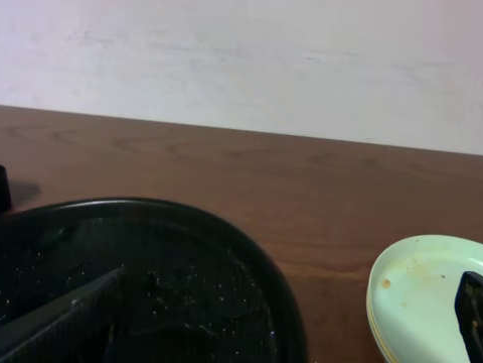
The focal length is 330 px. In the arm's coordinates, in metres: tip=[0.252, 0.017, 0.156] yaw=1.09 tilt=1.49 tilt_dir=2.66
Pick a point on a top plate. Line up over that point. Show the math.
Top plate: pixel (445, 301)
Spot straight below the gripper: below the image
Error right in the image ≈ 0.146 m
Error up in the image ≈ 0.140 m
Image right, in the arm's axes = (cos(yaw), sin(yaw)) = (cos(1.09), sin(1.09)) = (0.462, 0.887)
Image up, in the arm's axes = (-sin(yaw), cos(yaw)) = (-0.887, 0.462)
Move = error right × image right + error up × image up = 0.146 × (0.462, 0.887) + 0.140 × (-0.887, 0.462) = (-0.057, 0.194) m
Target = tip + move = (0.252, 0.017) + (-0.057, 0.194) = (0.195, 0.211) m
Length of the move = √((-0.057)² + 0.194²) = 0.202 m
Lined up to begin with (within 0.02 m)? 0.202 ≥ 0.02, so no
